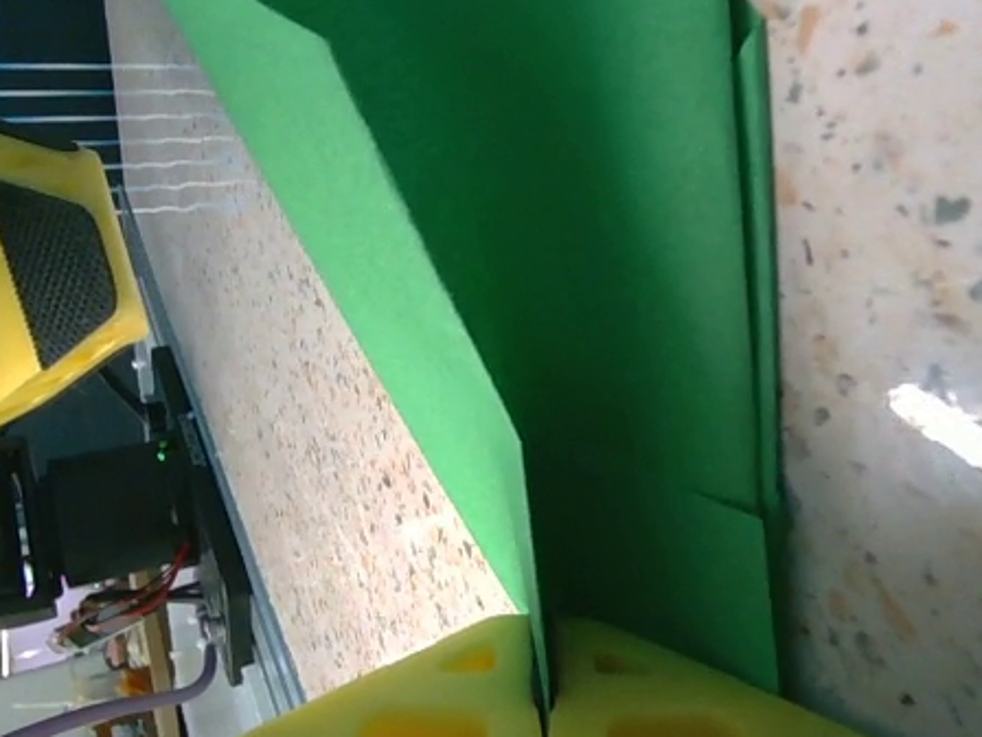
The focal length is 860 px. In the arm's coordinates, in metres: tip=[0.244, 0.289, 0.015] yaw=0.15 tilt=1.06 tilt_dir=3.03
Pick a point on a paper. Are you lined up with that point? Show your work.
Paper: at (557, 139)
Going straight down, the gripper lands at: (624, 636)
Gap right in the picture: about 0.004 m
Gap up in the picture: about 0.055 m
Picture right, in the arm's axes = (cos(yaw), sin(yaw)) = (cos(0.15), sin(0.15)) = (0.989, 0.149)
Picture up, in the arm's axes = (-sin(yaw), cos(yaw)) = (-0.149, 0.989)
Move = gap right * picture right + gap up * picture up = 0.004 * (0.989, 0.149) + 0.055 * (-0.149, 0.989) = (-0.004, 0.055) m
Target = tip + move = (0.244, 0.289) + (-0.004, 0.055) = (0.240, 0.344) m
Distance to move = sqrt((-0.004)^2 + 0.055^2) = 0.055 m
Lined up (within 0.02 m)? 0.055 >= 0.02, so no
